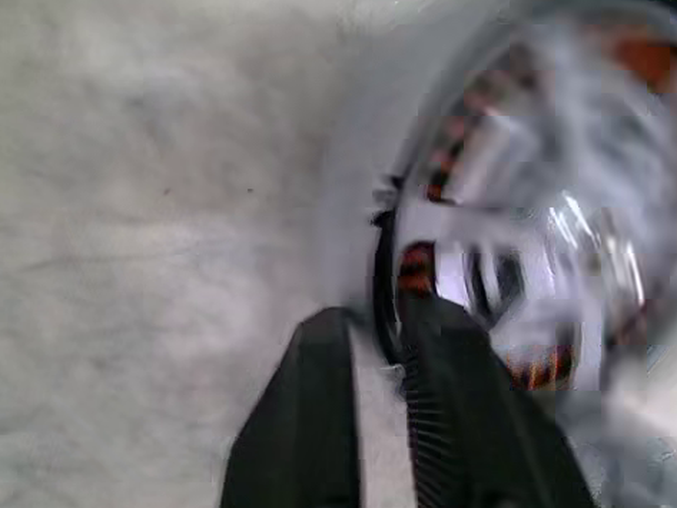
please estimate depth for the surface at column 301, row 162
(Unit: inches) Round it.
5 inches

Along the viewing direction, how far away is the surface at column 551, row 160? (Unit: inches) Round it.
4 inches

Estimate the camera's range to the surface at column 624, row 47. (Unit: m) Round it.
0.11 meters

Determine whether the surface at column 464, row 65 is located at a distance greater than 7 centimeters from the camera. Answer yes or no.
yes

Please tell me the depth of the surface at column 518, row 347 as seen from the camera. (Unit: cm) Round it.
12 centimeters

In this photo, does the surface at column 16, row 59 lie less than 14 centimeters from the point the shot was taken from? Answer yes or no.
yes

